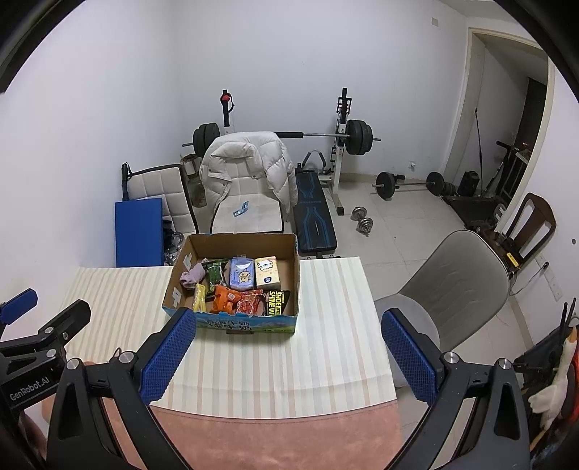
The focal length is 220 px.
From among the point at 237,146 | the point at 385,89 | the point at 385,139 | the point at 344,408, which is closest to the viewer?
the point at 344,408

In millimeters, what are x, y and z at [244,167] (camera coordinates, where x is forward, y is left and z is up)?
(1270, 280, 459)

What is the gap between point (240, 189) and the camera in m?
1.346

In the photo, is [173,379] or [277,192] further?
[277,192]

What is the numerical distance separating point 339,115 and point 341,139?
0.195 meters

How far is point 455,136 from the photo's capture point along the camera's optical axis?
167.2 centimetres

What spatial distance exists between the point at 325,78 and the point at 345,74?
0.175 meters

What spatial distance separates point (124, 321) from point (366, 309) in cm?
69.7

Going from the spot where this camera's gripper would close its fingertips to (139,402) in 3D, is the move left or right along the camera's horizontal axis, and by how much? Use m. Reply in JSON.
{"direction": "left", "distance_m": 0.048}

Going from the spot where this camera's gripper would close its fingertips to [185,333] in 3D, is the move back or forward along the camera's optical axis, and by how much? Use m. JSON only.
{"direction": "back", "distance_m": 0.034}

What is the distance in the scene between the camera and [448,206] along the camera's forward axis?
2034mm

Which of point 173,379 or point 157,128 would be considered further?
point 157,128

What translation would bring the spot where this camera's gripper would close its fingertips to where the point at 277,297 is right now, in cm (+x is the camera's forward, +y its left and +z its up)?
(41.3, 3.5, -9.5)

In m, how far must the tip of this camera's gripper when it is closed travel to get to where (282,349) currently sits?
0.411

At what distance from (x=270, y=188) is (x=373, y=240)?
2.931ft

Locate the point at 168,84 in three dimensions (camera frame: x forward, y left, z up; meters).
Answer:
(1.174, 0.927, 1.210)

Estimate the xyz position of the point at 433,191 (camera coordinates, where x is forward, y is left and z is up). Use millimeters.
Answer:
(2122, -1627, 603)

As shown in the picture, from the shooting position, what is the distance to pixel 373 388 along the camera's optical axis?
411 mm

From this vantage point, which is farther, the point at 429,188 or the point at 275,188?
the point at 429,188

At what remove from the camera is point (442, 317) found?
722 mm

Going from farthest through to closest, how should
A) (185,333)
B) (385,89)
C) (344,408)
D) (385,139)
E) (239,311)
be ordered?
1. (385,139)
2. (385,89)
3. (239,311)
4. (344,408)
5. (185,333)

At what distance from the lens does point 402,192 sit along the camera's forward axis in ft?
7.001

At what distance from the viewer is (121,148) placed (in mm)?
842

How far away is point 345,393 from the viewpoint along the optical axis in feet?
1.334

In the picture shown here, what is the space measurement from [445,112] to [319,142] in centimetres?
141.7

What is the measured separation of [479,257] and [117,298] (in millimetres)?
1211

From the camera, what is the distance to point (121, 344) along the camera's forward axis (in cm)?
44.4
